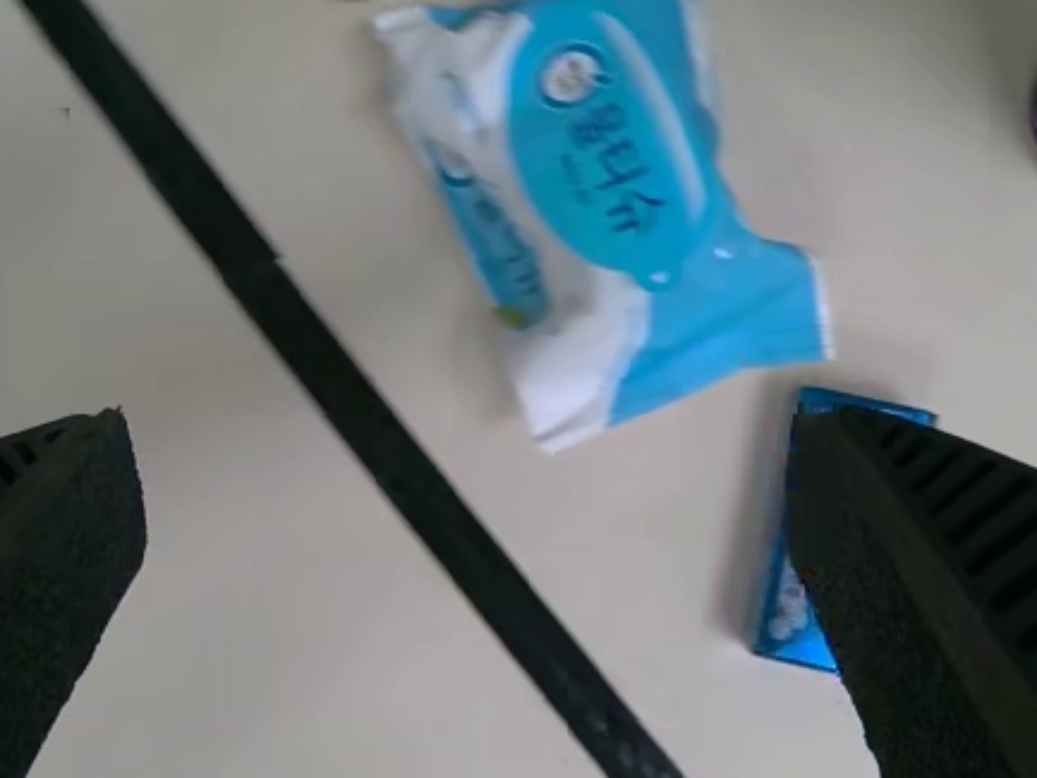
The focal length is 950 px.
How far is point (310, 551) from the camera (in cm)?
28.5
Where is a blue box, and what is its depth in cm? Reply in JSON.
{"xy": [786, 633], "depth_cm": 26.9}
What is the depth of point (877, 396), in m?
0.285
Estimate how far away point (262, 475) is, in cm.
28.8
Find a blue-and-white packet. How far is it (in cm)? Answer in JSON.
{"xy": [559, 101], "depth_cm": 25.2}
